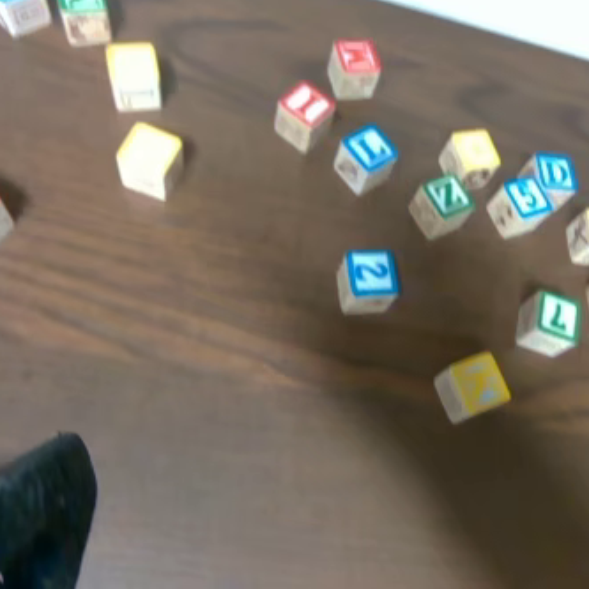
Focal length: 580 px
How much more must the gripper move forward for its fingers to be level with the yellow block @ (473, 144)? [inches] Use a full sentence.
The yellow block @ (473, 144) lies ahead of the gripper tips, along the gripper axis, by 13.8 inches.
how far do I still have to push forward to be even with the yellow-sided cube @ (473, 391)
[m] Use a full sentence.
In the gripper's forward direction, the gap from the tips to the yellow-sided cube @ (473, 391) measures 0.208 meters.
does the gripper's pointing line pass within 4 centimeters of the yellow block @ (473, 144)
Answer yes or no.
No.
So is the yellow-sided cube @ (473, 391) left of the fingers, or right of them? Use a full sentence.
To center on the yellow-sided cube @ (473, 391), the arm must translate right.
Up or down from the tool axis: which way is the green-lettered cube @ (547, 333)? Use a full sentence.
For pointing at the green-lettered cube @ (547, 333), the required vertical shift in the end effector's frame is down.
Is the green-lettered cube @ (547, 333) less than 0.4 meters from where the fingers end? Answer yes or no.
Yes.
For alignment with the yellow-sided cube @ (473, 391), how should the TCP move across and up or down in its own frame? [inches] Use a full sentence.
The alignment correction needed for the yellow-sided cube @ (473, 391) in the gripper's own frame is 2.3 inches to the right and 5.4 inches down.
